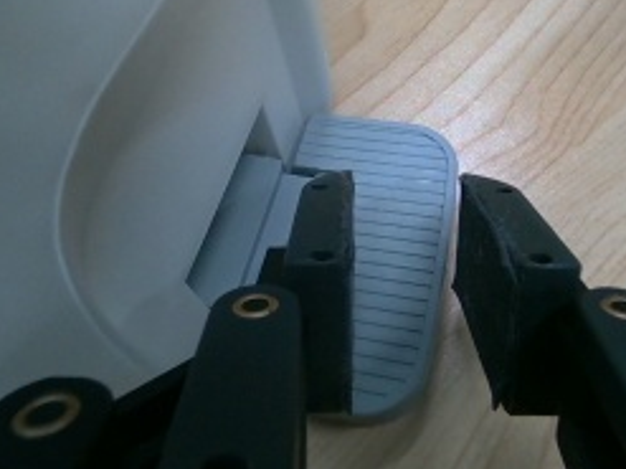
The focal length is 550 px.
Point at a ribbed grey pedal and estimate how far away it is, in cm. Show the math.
Location: (399, 160)
Edges: (375, 122), (375, 417)
Span in the image = 417 - 122 = 295 px
Real span: about 6.6 cm
Distance = focal length * real span / span in the image = 550 * 6.6 / 295 = 12.3 cm
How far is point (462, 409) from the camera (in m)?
0.105
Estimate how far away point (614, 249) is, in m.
0.118
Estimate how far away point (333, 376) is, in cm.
7.5
